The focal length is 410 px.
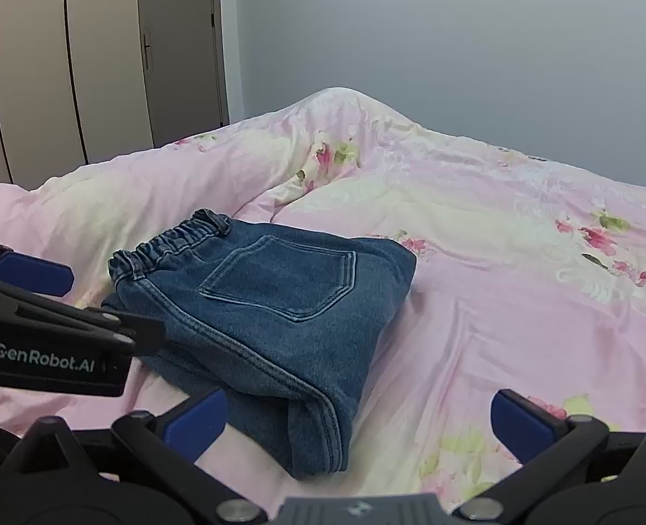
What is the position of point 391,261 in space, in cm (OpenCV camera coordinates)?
(7.2, -0.2, 43.2)

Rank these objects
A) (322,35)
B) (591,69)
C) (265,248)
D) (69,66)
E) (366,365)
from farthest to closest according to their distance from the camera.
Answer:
(322,35)
(69,66)
(591,69)
(265,248)
(366,365)

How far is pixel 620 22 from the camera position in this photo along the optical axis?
1159mm

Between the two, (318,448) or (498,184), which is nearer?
(318,448)

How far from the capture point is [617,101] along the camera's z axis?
4.381 feet

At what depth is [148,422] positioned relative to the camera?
87 mm

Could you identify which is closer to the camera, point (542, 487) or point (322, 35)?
point (542, 487)

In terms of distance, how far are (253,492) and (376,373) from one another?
6.19 inches

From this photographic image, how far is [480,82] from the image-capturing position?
1780 millimetres

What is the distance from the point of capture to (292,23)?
8.124 ft

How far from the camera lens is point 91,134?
6.101ft

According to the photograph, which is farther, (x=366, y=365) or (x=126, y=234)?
(x=126, y=234)

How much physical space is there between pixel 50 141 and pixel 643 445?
2282mm

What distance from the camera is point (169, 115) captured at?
2.749 metres

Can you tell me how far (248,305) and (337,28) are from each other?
2.399m

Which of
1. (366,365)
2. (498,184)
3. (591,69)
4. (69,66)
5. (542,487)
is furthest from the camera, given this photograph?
(69,66)

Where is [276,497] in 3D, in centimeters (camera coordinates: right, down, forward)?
(-3.8, 17.2, 26.9)

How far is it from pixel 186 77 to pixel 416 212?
2743mm

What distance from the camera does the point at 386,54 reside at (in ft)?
6.877

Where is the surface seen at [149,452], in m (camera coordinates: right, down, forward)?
(-0.036, 0.037, 0.071)

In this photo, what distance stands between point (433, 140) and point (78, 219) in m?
0.782

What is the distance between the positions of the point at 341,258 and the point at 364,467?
218mm

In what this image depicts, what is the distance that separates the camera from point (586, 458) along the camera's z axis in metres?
0.063
